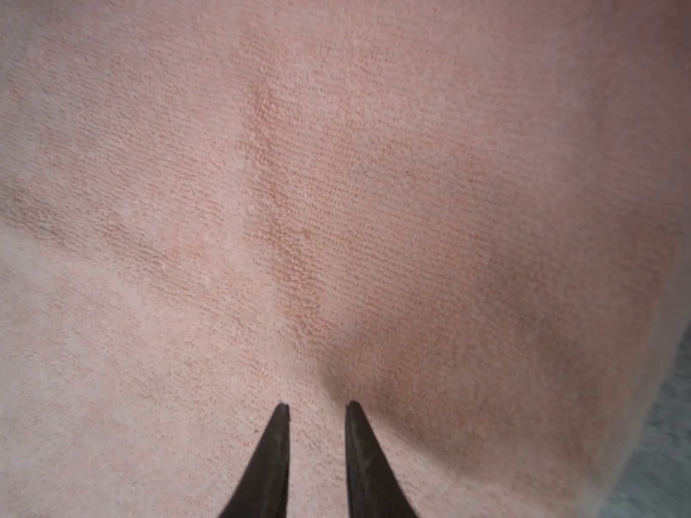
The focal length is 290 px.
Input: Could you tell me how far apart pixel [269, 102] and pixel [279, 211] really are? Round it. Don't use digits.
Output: four centimetres
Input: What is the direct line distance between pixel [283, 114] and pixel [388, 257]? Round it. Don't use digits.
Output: seven centimetres
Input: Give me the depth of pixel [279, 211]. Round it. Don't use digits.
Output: eleven centimetres
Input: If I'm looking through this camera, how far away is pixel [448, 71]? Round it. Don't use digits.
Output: ten centimetres
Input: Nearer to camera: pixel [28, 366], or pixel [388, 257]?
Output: pixel [388, 257]
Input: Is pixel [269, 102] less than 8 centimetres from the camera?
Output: no
